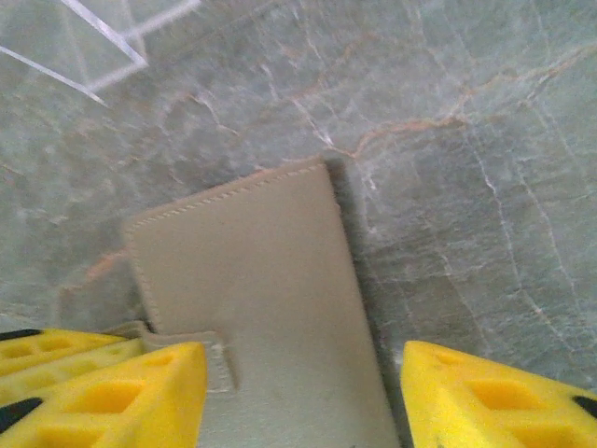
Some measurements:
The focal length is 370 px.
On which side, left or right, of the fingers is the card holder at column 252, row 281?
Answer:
Left.
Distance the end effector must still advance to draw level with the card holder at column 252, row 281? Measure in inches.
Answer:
0.9 in.
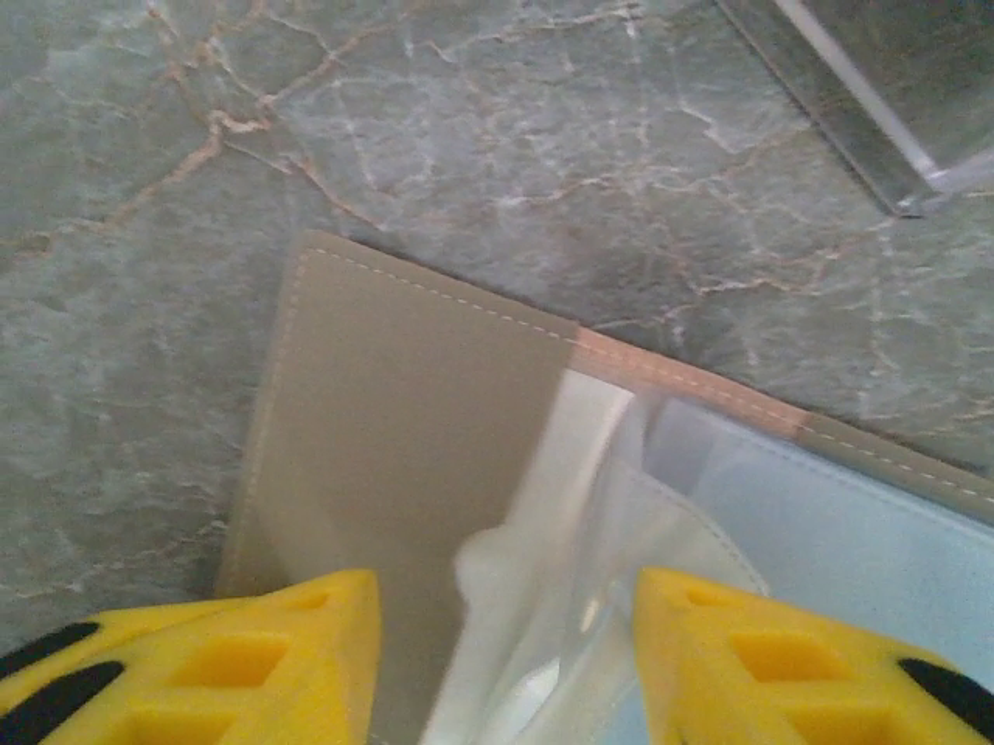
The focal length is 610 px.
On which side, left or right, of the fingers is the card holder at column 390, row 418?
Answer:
Left.
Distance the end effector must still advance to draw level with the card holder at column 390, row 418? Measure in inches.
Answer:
1.7 in.
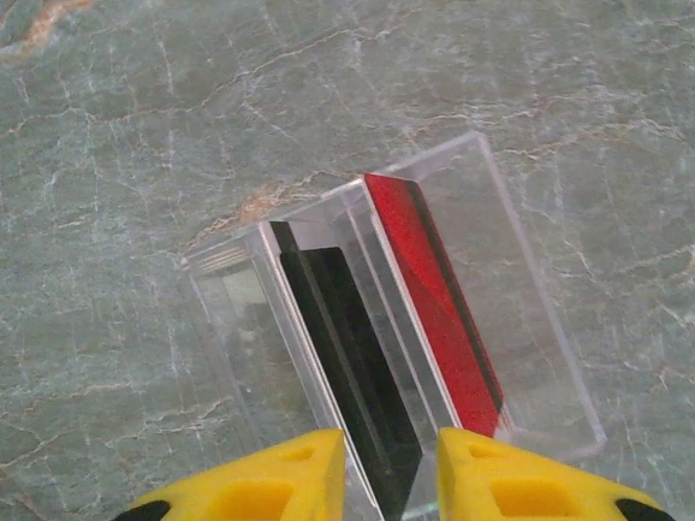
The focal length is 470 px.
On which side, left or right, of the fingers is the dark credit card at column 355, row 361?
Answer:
Left.
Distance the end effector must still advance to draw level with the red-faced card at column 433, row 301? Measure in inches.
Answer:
2.0 in.
